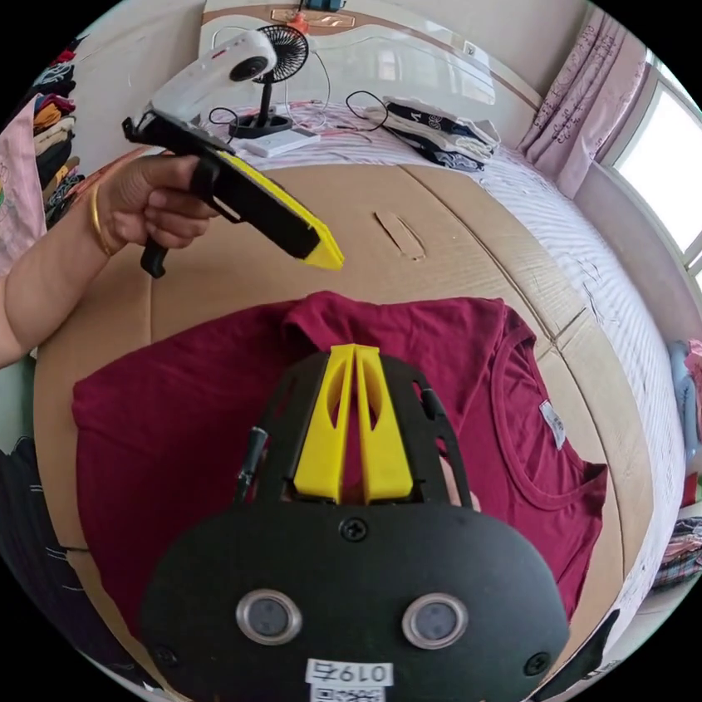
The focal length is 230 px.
Estimate the distance from the camera to the spot at pixel x=537, y=273. Report lengths in millimetres.
530
Ranking the spot at pixel x=188, y=288 and the spot at pixel x=397, y=280 by distance from the camera, which comes out farther?
spot at pixel x=397, y=280
Determine whether the spot at pixel x=157, y=437 is positioned at a distance of less than 400 millimetres from the camera.
Yes.
Depth reading at the spot at pixel x=355, y=238? Report lengths in millimetres.
431
